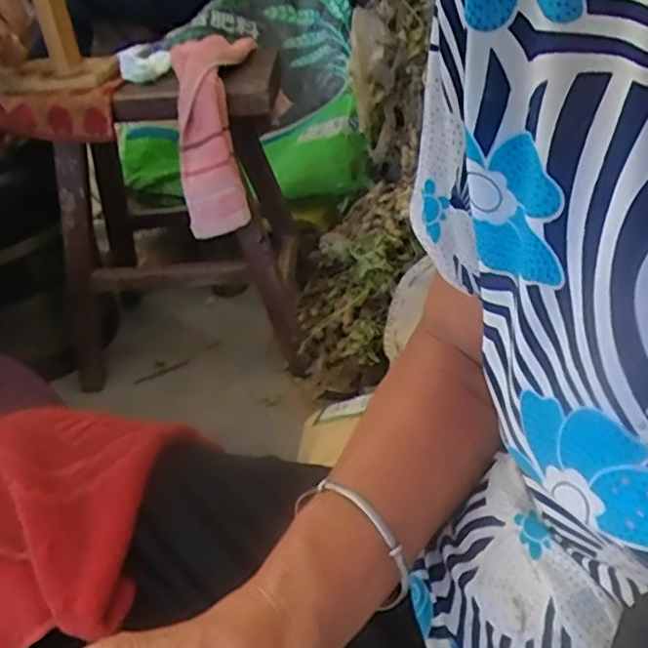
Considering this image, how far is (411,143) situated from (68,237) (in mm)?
569

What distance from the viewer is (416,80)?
39.77 inches

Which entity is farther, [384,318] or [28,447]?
[384,318]

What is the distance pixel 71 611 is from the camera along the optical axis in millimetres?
395

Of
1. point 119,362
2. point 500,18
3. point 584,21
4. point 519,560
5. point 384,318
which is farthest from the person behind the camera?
point 119,362

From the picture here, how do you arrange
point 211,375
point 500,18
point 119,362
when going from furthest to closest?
point 211,375 > point 119,362 > point 500,18

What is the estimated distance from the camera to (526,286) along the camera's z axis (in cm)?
23.9

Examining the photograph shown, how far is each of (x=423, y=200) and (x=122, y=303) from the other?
0.87 m

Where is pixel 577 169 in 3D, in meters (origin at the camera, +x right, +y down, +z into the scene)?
(0.082, -0.050, 0.211)

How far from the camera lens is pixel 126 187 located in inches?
43.45

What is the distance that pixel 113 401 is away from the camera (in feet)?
3.32

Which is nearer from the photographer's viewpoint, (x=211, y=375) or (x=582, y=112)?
(x=582, y=112)

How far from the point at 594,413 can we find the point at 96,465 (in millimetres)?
331

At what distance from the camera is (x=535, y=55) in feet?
0.70

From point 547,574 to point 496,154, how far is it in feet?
0.56

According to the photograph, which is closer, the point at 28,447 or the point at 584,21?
the point at 584,21

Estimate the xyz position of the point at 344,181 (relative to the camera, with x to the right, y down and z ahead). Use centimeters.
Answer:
(3.6, -25.4, 115.9)

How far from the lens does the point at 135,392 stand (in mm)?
1044

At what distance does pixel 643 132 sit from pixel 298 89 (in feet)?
3.88

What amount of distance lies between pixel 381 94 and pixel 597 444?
93.5 centimetres

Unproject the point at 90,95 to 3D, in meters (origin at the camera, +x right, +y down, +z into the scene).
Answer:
(-0.294, -0.288, 0.821)

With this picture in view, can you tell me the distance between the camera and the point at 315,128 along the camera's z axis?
1184mm

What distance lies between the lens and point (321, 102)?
1.23 m
